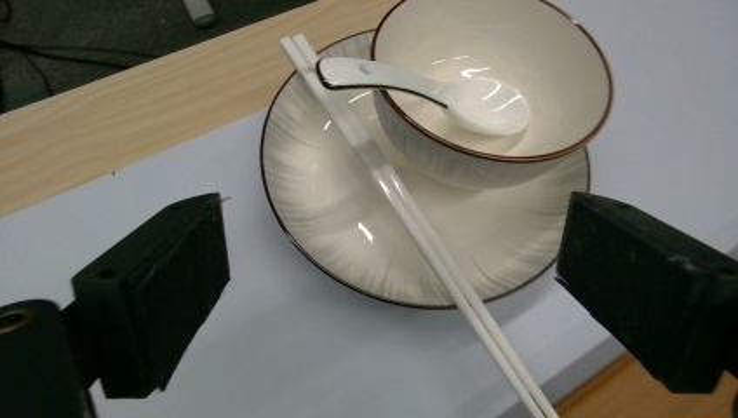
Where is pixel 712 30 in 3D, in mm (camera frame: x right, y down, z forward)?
(269, -139, 293)

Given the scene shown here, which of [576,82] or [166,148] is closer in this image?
[576,82]

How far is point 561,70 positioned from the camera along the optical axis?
0.652ft

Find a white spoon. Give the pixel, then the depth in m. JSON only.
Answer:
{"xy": [418, 82], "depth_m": 0.182}

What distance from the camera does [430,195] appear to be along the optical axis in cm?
22.2

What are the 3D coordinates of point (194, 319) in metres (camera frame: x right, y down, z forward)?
(-0.036, 0.023, 0.079)

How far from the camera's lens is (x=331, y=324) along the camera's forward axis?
197 mm

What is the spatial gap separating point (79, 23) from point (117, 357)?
1470 mm

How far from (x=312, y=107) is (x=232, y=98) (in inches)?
3.38

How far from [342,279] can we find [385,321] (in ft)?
0.131

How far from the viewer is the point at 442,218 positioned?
0.715ft

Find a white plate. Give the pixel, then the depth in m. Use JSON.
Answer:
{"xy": [322, 175], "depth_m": 0.225}

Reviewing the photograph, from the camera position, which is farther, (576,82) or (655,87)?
(655,87)

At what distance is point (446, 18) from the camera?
203 millimetres

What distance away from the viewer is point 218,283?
0.090m

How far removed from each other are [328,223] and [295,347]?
0.219 ft

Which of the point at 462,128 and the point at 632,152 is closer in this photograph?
the point at 462,128

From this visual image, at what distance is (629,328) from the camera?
7.7cm

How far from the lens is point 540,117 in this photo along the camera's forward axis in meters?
0.214

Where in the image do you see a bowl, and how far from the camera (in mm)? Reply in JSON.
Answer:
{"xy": [557, 53], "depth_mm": 198}
